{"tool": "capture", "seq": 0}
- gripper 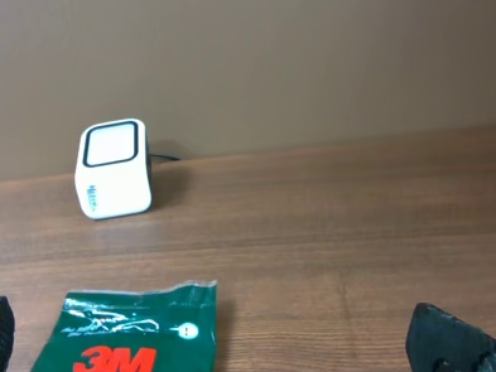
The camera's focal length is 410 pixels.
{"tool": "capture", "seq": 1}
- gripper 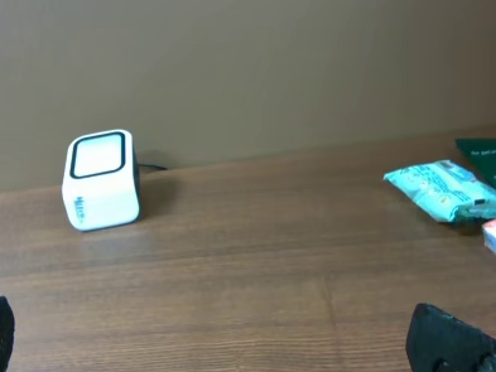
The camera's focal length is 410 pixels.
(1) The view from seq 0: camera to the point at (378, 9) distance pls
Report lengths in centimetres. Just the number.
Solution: 53.9
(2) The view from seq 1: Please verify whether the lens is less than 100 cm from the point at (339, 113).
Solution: yep
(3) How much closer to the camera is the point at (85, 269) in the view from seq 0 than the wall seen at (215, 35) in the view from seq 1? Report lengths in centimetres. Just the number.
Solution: 12.3
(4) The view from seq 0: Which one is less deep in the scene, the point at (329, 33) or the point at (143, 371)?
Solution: point at (143, 371)
